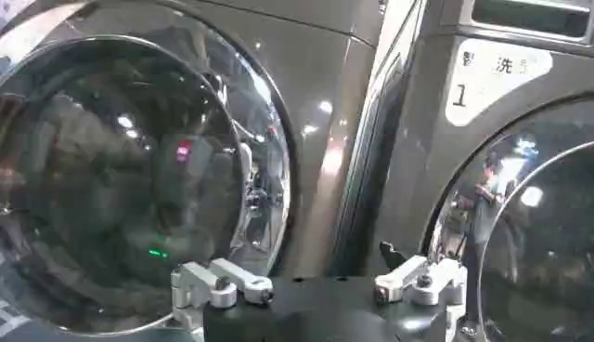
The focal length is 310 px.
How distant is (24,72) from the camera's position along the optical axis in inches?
18.00

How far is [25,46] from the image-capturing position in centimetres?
44.9

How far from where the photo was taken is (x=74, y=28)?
460mm

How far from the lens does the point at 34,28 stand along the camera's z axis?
0.451 metres
